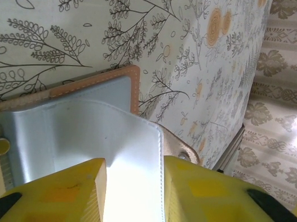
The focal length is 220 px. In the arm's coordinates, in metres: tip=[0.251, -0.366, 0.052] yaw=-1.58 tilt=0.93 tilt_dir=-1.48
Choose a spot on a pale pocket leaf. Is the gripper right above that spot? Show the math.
Pale pocket leaf: pixel (88, 126)
Spot straight below the gripper: (130, 165)
Gap right in the image ≈ -0.003 m
Gap up in the image ≈ 0.013 m
Image right, in the arm's axes = (cos(yaw), sin(yaw)) = (cos(-1.58), sin(-1.58)) = (-0.009, -1.000)
Image up, in the arm's axes = (-sin(yaw), cos(yaw)) = (1.000, -0.009)
Move = gap right · image right + gap up · image up = -0.003 · (-0.009, -1.000) + 0.013 · (1.000, -0.009) = (0.013, 0.003) m
Goal = tip + move = (0.251, -0.366) + (0.013, 0.003) = (0.264, -0.363) m
Length of the move = √(0.013² + 0.003²) = 0.013 m
Lined up (within 0.02 m)? 0.013 < 0.02, so yes
